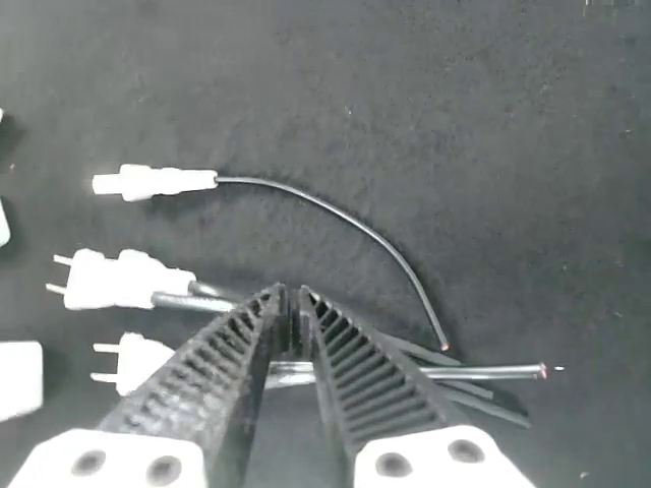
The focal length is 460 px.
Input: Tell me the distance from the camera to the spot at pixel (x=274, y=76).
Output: 0.214m.
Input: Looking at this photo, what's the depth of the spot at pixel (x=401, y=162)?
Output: Close to 0.196m.
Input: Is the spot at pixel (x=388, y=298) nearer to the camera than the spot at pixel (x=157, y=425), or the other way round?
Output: The spot at pixel (x=157, y=425) is closest.
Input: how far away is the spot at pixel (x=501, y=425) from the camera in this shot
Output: The spot at pixel (x=501, y=425) sits about 0.173m away.
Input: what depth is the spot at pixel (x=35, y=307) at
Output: I'd say 0.220m.
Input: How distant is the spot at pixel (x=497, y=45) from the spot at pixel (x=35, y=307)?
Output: Roughly 0.240m in a straight line.
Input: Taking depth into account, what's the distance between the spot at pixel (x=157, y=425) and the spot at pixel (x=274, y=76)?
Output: Best guess: 0.171m.
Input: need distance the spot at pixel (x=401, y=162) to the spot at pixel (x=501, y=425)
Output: Somewhere around 0.110m.
